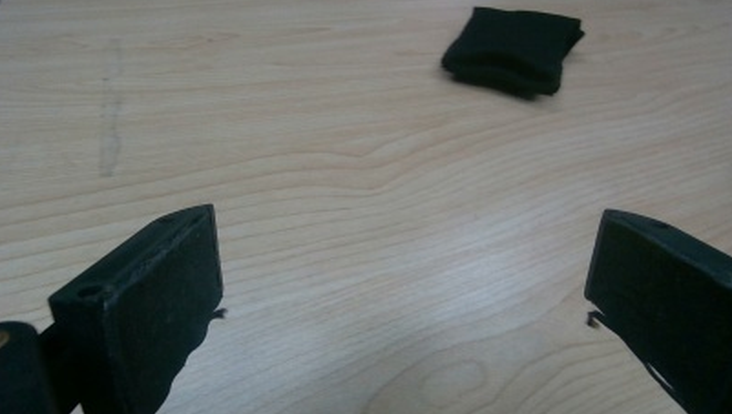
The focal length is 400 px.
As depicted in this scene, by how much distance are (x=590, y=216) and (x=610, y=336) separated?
0.066 meters

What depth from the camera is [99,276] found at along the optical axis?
61mm

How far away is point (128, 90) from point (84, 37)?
0.086 metres

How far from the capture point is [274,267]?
6.24 inches

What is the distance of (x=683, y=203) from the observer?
0.206m

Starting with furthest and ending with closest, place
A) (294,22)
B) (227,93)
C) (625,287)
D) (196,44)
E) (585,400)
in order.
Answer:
(294,22)
(196,44)
(227,93)
(585,400)
(625,287)

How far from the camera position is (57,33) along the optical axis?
28.2 cm

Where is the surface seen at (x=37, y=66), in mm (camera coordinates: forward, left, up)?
(249, 207, 88)

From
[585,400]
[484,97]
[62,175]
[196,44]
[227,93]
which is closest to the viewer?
[585,400]

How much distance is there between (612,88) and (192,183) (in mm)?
295

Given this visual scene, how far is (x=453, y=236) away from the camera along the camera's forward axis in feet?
0.582

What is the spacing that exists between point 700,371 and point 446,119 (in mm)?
195

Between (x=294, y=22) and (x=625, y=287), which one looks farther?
(x=294, y=22)

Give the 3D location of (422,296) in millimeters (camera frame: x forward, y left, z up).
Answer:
(155, -22, -35)

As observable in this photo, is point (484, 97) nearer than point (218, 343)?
No

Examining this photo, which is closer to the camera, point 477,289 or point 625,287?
point 625,287

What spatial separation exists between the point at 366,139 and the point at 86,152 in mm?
142

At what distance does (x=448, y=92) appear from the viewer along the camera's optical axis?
0.268 meters

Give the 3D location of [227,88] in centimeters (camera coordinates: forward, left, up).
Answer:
(24.9, 8.7, 7.4)

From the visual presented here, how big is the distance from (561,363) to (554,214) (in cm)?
7.8

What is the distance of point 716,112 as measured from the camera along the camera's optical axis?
11.03 inches

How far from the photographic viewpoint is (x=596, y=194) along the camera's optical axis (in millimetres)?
205

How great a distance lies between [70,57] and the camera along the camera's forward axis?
0.854ft
